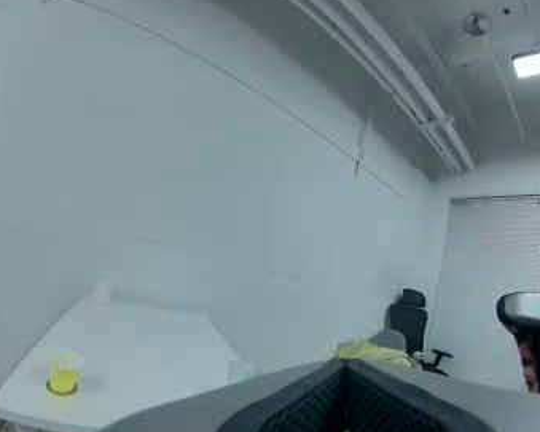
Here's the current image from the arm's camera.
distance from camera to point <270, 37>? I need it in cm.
I'd say 153 centimeters.

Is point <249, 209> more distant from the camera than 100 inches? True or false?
false

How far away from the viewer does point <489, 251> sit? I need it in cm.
Close to 168 centimeters.

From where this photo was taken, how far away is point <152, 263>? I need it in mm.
I'd say 1191 millimeters.

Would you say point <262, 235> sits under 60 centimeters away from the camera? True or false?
false

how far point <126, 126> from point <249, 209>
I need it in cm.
77 centimeters or so.

